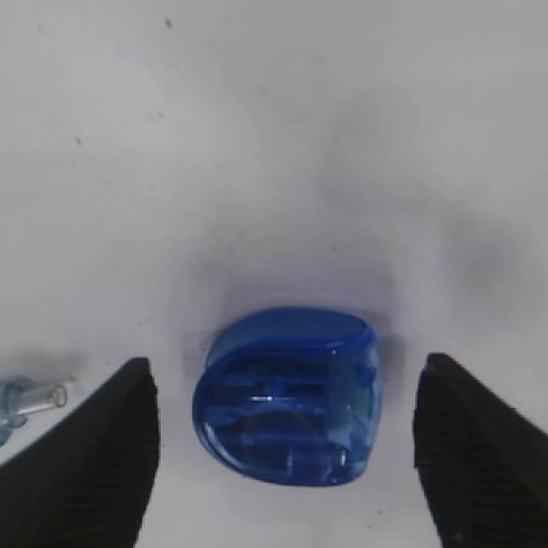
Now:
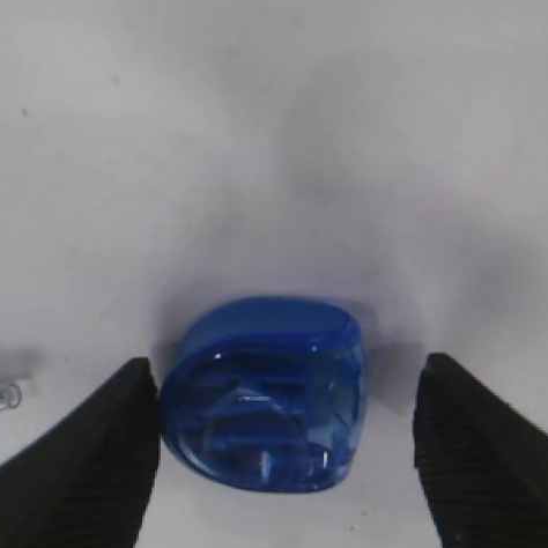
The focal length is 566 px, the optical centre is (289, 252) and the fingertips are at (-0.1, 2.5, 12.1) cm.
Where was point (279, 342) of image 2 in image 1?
[302, 346]
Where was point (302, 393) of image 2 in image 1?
[322, 394]
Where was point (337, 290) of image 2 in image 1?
[354, 299]
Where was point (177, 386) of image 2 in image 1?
[208, 386]
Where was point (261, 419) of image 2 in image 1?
[286, 417]
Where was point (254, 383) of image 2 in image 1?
[280, 384]
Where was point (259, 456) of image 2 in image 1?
[283, 452]
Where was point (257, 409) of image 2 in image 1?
[282, 408]
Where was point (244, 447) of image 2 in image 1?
[270, 444]
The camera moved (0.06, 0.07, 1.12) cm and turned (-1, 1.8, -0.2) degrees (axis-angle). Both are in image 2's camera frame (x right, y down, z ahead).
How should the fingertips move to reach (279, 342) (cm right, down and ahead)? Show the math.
Match in image 1: (302, 346)
Lens distortion: small
With the camera's turn undone = (302, 346) rotated by (1, -1.8, 0.2) degrees = (284, 336)
Shift in y = 336 - 342 = -6 px, too small to triangulate
Depth by eye ≈ 10.7 cm
Right of the camera = (x - centre x) * depth / focal length = (279 - 289) * 10.7 / 566 = -0.2 cm
Down from the camera = (y - centre y) * depth / focal length = (342 - 252) * 10.7 / 566 = 1.7 cm
Offset = (right, down, depth) - fingertips = (-0.2, 1.7, 10.7) - (-0.1, 2.5, 12.1) = (-0.1, -0.8, -1.4) cm
If I closed now, would that point be between the fingertips? maybe
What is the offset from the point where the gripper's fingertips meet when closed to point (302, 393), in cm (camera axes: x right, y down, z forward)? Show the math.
Match in image 1: (322, 394)
Lens distortion: small
With the camera's turn undone = (322, 394) rotated by (1, -1.8, 0.2) degrees = (304, 383)
Shift in y = 383 - 393 = -10 px
Pixels from centre = 383 - 252 = 131 px
Depth = (focal length * move down - pixels from centre * move ahead) / shift = (566 * 0.07 - 131 * 1.12) / (-10) = (39.62 - 146.72) / (-10) = -107.1 / (-10) = 10.7 cm
Right of the camera = (x - centre x) * depth / focal length = (302 - 289) * 10.7 / 566 = 0.2 cm
Down from the camera = (y - centre y) * depth / focal length = (393 - 252) * 10.7 / 566 = 2.7 cm
Offset = (right, down, depth) - fingertips = (0.2, 2.7, 10.7) - (-0.1, 2.5, 12.1) = (0.3, 0.2, -1.4) cm
If I closed now, would that point be between the fingertips? yes
